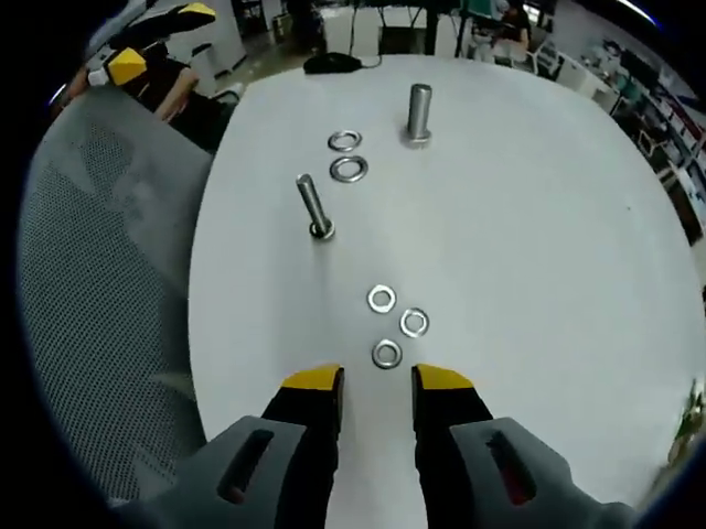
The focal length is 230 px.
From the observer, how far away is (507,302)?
14.8cm

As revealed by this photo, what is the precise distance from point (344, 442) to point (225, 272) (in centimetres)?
15.8

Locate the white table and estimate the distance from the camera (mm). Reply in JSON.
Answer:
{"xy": [552, 254], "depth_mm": 162}

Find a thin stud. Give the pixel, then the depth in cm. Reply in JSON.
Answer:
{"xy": [314, 206], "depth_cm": 14.1}

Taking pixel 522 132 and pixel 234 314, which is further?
pixel 522 132

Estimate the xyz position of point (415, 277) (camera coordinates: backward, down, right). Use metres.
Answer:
(-0.160, 0.010, 0.031)

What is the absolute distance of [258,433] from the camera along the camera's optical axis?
51 mm

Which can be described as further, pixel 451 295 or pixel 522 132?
pixel 522 132

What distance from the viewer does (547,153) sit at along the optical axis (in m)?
0.219

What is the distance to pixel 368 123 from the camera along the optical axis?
234mm

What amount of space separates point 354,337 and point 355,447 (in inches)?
3.03

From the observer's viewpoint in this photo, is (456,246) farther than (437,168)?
No

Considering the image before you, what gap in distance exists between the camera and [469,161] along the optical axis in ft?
0.674

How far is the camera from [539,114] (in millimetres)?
268

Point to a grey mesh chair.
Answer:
(99, 287)

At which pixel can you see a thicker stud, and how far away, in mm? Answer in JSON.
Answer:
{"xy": [419, 112], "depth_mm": 177}

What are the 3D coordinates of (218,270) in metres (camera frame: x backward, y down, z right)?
(-0.167, 0.006, -0.128)

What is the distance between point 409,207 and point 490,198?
0.078 meters

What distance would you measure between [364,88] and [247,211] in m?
0.254

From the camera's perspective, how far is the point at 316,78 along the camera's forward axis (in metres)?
0.309

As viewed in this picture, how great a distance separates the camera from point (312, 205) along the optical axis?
0.140m
